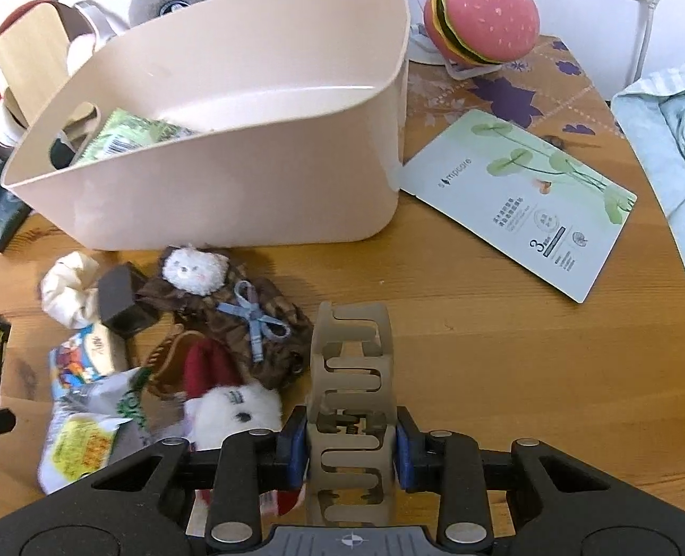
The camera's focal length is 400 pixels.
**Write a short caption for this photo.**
Gripper holding a hair claw clip

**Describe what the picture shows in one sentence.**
A black gripper holds a beige claw clip over a wooden table with a cream bin, a pale green sachet and a cluster of small items including soft toys and packets.

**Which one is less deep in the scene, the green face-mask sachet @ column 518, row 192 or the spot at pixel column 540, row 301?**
the spot at pixel column 540, row 301

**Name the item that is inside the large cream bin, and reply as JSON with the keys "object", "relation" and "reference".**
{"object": "green packet", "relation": "in", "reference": "cream bin"}

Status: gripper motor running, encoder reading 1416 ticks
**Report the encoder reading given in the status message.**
1416 ticks

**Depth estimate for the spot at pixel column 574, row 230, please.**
about 23.8 centimeters

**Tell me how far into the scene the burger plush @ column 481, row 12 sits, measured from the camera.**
about 24.7 centimeters

